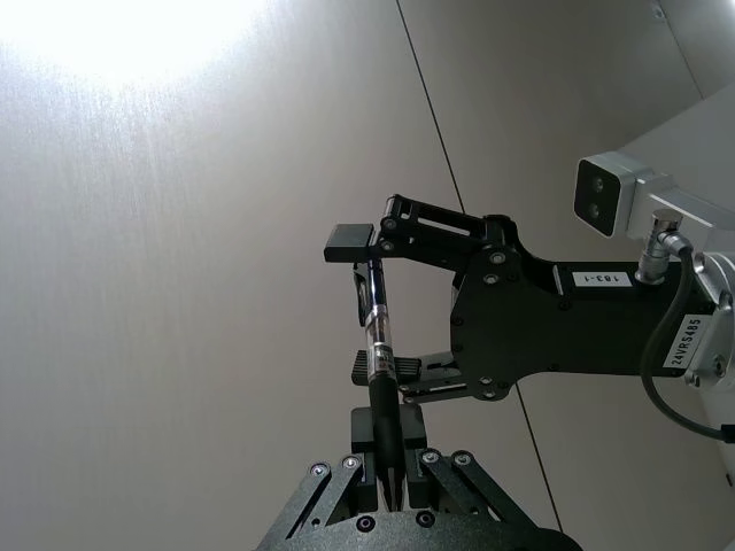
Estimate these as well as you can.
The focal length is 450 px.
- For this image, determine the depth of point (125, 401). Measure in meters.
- 0.384 m
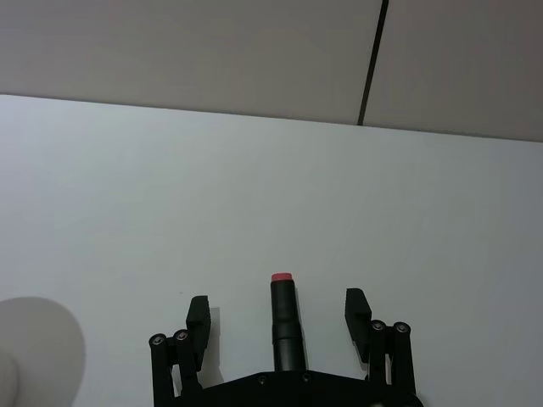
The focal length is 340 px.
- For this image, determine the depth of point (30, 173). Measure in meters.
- 0.286 m
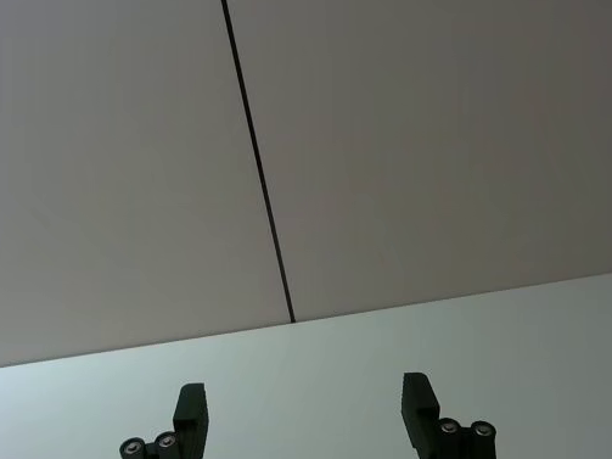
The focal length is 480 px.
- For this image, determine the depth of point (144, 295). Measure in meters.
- 0.489 m
